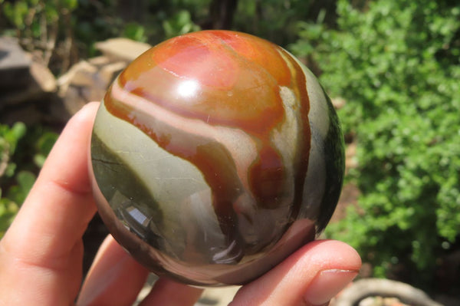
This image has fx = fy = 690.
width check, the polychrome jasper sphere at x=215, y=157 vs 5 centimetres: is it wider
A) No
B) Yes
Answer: B
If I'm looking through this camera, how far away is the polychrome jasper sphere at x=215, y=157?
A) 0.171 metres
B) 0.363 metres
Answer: A
